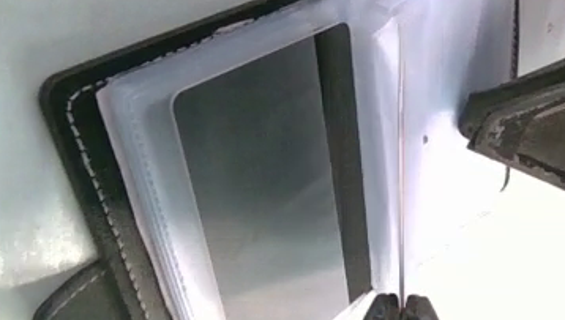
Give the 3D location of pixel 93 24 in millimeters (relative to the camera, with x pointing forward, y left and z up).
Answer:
(140, 35, 25)

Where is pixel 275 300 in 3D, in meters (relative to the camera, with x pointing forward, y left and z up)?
(0.186, 0.002, -0.038)

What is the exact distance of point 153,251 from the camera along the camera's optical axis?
0.160 metres

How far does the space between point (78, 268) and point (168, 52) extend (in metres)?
0.049

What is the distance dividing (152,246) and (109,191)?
18mm

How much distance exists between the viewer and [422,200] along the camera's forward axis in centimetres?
22.1

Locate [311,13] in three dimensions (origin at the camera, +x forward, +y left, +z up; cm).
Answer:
(17.3, -0.8, 3.6)

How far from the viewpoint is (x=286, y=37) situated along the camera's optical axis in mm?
169

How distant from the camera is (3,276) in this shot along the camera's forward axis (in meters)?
0.142

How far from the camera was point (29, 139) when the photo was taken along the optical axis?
0.138 meters

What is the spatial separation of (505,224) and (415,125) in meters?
0.105

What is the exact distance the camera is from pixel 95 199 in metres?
0.147

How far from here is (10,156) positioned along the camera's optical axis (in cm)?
13.6

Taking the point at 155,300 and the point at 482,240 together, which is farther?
the point at 482,240

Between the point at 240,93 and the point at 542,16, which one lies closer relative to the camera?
the point at 240,93

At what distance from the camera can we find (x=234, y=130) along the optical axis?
0.535 feet

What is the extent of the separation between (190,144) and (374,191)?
6.6 cm

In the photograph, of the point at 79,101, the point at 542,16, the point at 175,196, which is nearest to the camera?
the point at 79,101

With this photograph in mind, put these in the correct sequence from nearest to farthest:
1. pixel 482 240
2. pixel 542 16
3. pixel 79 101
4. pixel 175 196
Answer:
1. pixel 79 101
2. pixel 175 196
3. pixel 542 16
4. pixel 482 240

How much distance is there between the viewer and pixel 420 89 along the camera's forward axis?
0.662 feet

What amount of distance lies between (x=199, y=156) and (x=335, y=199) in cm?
4.7

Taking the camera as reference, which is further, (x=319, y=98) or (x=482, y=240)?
(x=482, y=240)
